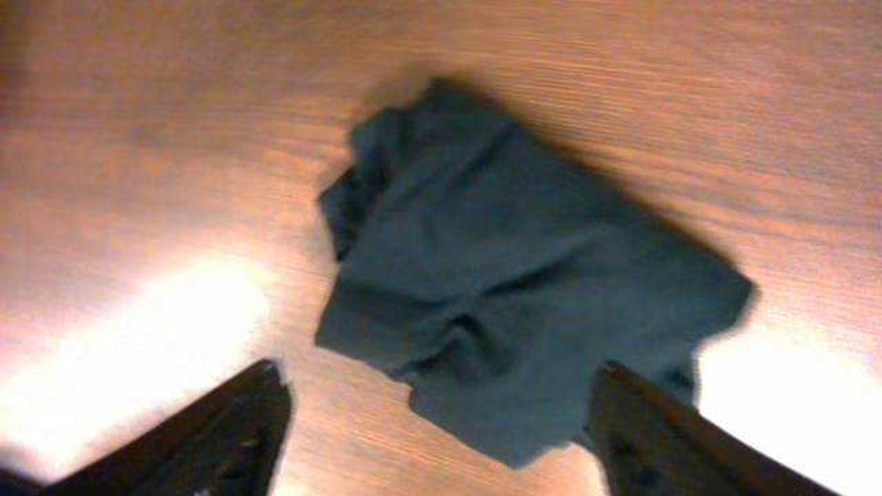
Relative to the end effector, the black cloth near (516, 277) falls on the right.
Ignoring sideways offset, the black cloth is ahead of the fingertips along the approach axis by 122 mm.
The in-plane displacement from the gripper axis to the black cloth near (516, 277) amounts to 38 mm to the right and 34 mm down.
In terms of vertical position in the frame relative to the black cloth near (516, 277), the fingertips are further down.
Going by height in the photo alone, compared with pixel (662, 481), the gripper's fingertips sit higher.
